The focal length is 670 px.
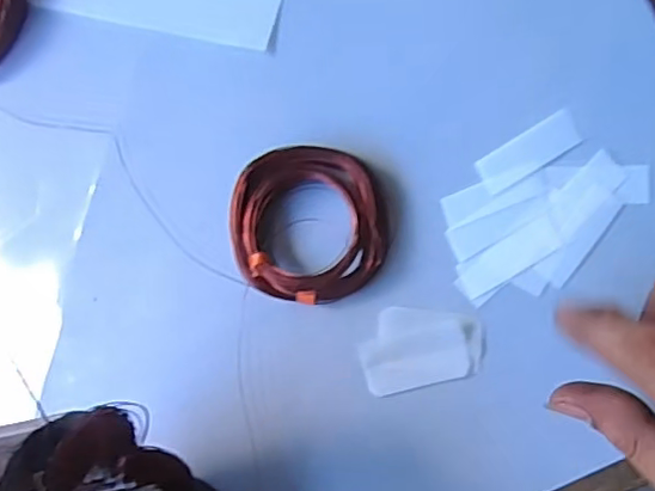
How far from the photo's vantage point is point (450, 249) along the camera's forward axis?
278mm

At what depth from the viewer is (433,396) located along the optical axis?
27.7cm

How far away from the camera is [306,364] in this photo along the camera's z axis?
0.927 ft

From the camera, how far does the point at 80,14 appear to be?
1.072ft

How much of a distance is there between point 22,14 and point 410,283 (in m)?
0.21

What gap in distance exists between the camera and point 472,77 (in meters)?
0.29

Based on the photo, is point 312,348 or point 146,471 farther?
point 312,348

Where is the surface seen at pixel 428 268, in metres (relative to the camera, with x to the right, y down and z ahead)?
(0.043, 0.011, 0.279)

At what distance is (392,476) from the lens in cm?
27.8

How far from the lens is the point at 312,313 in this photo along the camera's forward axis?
28.4 centimetres

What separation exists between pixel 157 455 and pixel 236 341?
0.06 metres

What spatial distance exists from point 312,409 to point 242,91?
139mm

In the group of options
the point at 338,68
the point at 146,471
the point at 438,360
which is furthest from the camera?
the point at 338,68

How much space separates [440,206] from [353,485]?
0.410 ft

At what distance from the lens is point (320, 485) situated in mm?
278

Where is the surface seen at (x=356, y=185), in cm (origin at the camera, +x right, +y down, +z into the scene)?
(1.3, -2.3, 27.6)

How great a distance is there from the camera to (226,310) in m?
0.28

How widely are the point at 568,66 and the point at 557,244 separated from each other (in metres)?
0.07

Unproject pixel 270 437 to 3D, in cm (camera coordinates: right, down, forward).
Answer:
(-2.3, 8.2, 27.6)

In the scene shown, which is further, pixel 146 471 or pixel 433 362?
pixel 433 362

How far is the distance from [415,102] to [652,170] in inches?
3.98

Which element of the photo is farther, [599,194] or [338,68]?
[338,68]

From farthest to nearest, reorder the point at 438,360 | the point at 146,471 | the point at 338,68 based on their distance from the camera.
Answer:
the point at 338,68
the point at 438,360
the point at 146,471
